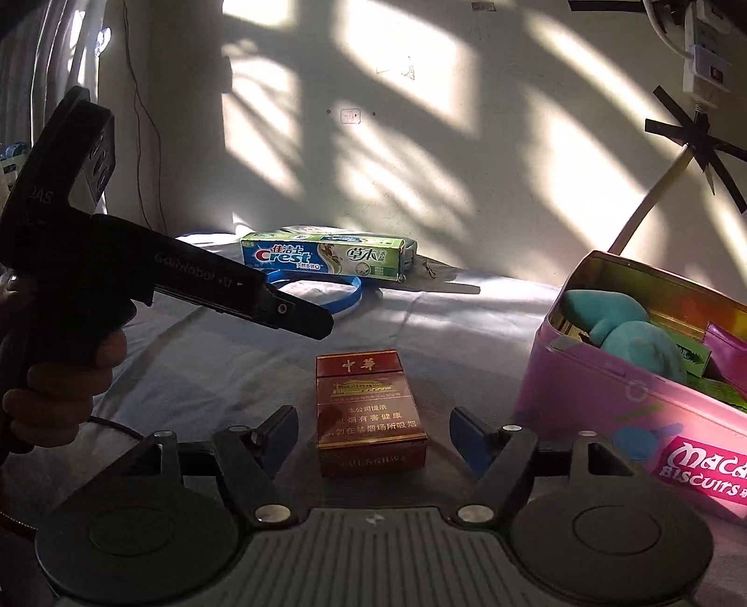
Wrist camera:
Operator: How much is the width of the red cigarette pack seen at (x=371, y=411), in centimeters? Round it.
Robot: It's about 5 cm across.
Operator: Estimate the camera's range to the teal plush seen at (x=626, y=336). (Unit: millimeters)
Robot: Approximately 173 mm.
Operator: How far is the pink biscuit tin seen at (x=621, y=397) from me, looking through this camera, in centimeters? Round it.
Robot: 14 cm from the camera.
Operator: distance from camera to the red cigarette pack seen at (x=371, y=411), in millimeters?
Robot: 159 mm or so.
